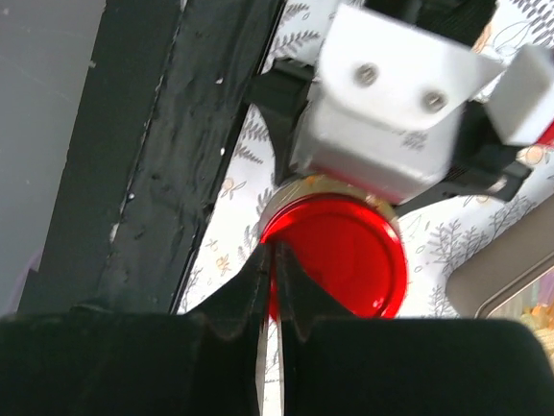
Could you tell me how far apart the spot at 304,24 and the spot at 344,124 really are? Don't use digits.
eighteen centimetres
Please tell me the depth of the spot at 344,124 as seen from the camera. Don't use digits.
ten centimetres
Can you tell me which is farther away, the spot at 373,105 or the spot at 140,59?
the spot at 140,59
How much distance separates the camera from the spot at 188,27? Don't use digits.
twenty-six centimetres
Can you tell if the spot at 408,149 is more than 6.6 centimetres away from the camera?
yes
